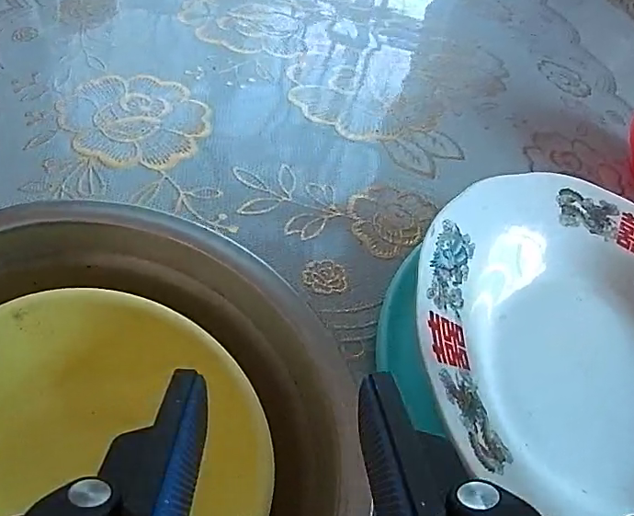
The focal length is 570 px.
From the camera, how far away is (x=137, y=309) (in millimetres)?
180

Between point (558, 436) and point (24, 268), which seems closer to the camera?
point (24, 268)

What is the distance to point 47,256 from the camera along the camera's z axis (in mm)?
184

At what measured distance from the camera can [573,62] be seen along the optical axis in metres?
0.500

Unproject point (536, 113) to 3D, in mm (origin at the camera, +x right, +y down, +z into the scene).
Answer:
(174, -111, 411)

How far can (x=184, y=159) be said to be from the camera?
291 millimetres

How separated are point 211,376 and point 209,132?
174 mm

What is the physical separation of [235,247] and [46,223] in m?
0.068

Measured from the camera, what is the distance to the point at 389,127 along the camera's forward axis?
0.350m

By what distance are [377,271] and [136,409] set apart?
0.438 feet

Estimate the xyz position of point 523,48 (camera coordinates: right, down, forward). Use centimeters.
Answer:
(19.9, -19.7, 48.7)

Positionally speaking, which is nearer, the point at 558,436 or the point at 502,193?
the point at 558,436

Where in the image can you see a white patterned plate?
(560,357)

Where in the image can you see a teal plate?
(400, 330)

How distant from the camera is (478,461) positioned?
6.50 inches

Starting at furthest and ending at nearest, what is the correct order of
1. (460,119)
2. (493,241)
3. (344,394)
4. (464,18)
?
(464,18)
(460,119)
(493,241)
(344,394)

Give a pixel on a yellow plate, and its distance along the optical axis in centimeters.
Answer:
(64, 423), 18.2 centimeters

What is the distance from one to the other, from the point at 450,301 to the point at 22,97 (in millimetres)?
267

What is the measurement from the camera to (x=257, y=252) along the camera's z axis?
10.34 inches

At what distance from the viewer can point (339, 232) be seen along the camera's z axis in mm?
284

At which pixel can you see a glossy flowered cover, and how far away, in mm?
(285, 26), 406 mm
